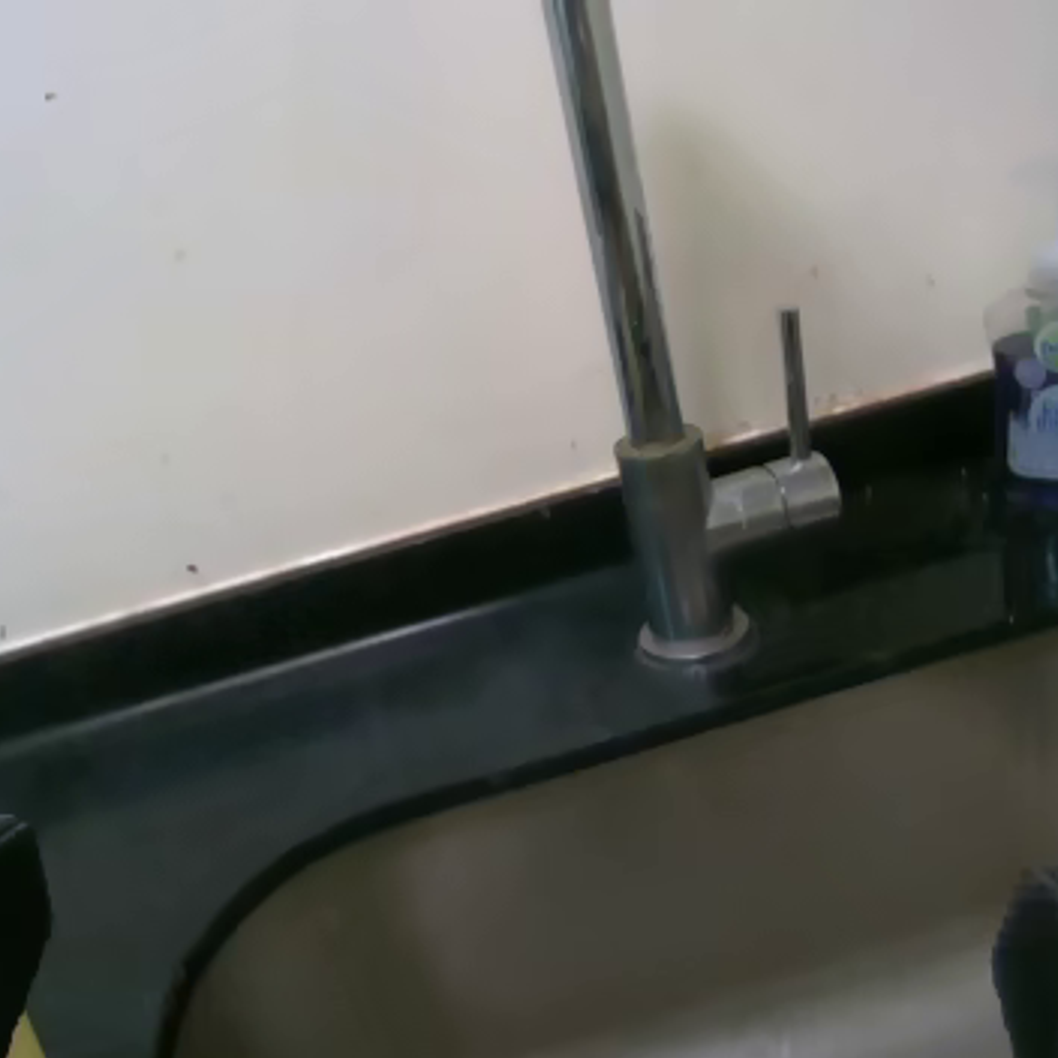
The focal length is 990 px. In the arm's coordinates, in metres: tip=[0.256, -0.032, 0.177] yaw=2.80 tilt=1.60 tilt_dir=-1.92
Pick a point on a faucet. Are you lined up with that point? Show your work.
Faucet: pixel (632, 335)
Spot straight below the gripper: below the image
Gap right in the image ≈ 0.029 m
Gap up in the image ≈ 0.324 m
Image right, in the arm's axes = (cos(yaw), sin(yaw)) = (cos(2.80), sin(2.80)) = (-0.942, 0.335)
Image up, in the arm's axes = (-sin(yaw), cos(yaw)) = (-0.335, -0.942)
Move = gap right × image right + gap up × image up = 0.029 × (-0.942, 0.335) + 0.324 × (-0.335, -0.942) = (-0.136, -0.295) m
Target = tip + move = (0.256, -0.032) + (-0.136, -0.295) = (0.120, -0.327) m
Distance to move = √((-0.136)² + (-0.295)²) = 0.325 m
Lined up (within 0.02 m)? 0.325 ≥ 0.02, so no
